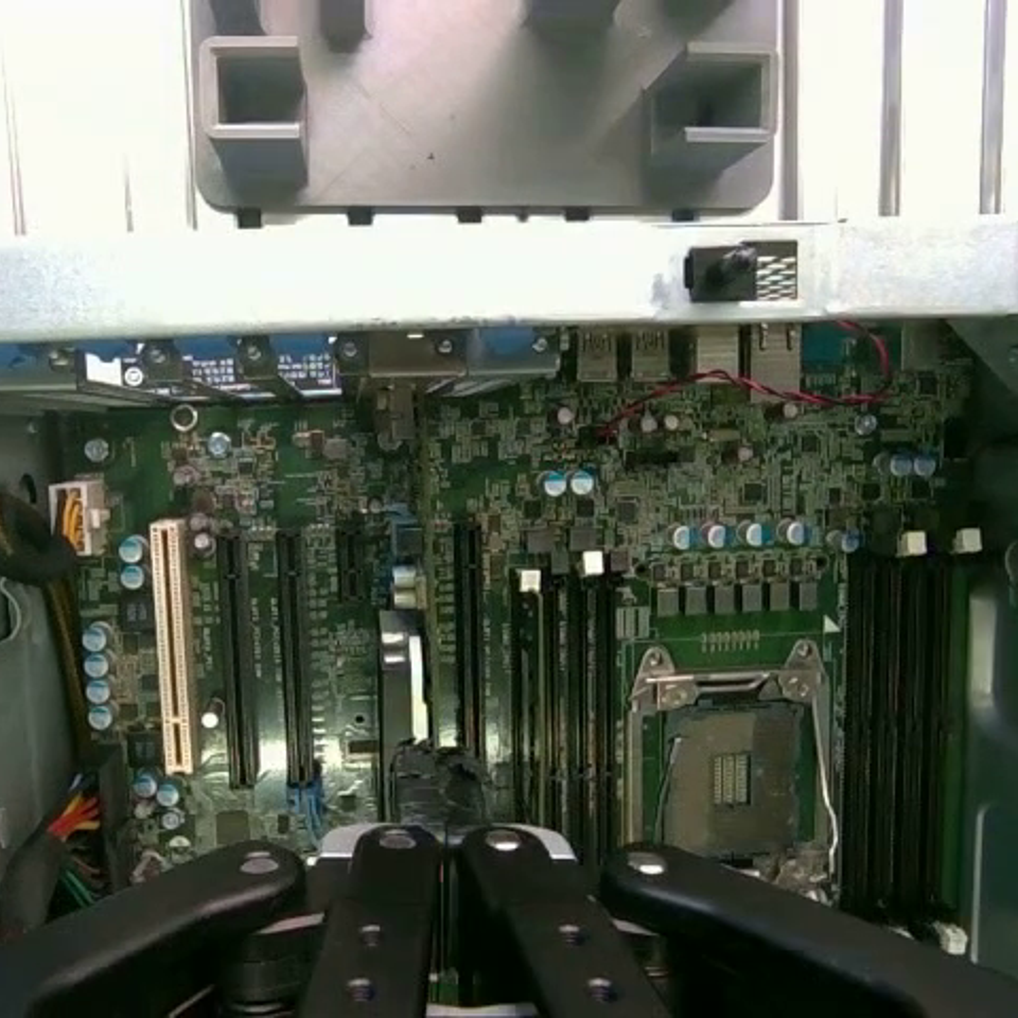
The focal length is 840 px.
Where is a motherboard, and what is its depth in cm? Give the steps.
Pixel: (569, 573)
Opposite edges: (82, 623), (890, 607)
Size in the image = √((890 - 82)² + (623 - 607)²) = 808 px
Actual size ≈ 28.8 cm
Distance = focal length · actual size / size in the image = 840 · 28.8 / 808 = 29.9 cm
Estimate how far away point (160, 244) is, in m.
0.135
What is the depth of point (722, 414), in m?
0.295
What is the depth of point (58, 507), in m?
0.260
